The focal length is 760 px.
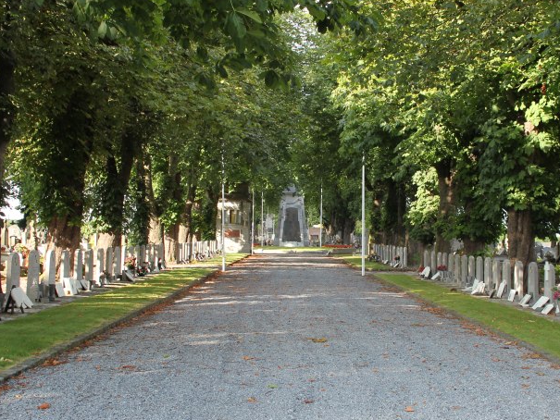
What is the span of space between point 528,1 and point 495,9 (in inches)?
29.6

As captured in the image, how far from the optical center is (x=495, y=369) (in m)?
9.84

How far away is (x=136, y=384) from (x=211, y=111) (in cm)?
1535

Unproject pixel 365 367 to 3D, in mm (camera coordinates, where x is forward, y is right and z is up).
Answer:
(9878, 1111, -2060)

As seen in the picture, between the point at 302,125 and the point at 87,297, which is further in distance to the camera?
the point at 302,125

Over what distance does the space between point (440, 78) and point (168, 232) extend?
30626 millimetres

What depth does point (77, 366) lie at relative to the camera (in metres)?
10.3

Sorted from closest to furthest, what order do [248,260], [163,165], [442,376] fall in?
1. [442,376]
2. [163,165]
3. [248,260]

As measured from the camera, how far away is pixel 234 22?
666cm

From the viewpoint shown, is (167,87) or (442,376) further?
(167,87)

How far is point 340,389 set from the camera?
8472 mm

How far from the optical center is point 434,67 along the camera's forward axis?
1521 centimetres

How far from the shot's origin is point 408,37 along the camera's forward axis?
51.1ft

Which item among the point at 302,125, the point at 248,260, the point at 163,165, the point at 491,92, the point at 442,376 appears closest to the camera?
the point at 442,376

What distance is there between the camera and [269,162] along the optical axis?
97.4 ft

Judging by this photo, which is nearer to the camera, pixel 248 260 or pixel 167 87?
pixel 167 87

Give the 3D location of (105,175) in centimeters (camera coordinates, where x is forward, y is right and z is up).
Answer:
(2919, -647, 129)

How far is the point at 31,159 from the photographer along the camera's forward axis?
2412 cm

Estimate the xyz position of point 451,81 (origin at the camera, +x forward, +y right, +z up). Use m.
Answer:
(17.60, 3.99, 2.99)

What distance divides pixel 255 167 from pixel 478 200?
9.03 metres

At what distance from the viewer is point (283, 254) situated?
6937cm

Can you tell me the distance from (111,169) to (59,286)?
924cm

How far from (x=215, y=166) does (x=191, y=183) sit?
6094 millimetres
